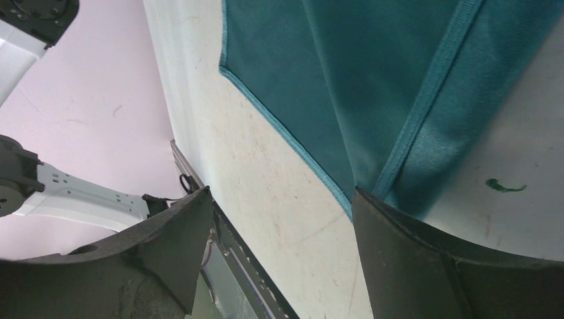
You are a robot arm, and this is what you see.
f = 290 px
The picture puts the surface at x=280, y=66 at a depth of 0.208 m.
Measured point to point, the surface at x=358, y=216 and the surface at x=130, y=267 are 0.100 m apart.
Relative to the camera, the surface at x=108, y=171 sits at a depth of 0.798 m.
Comparing the surface at x=221, y=104 and the surface at x=394, y=56, the smaller distance from the camera belongs to the surface at x=394, y=56.
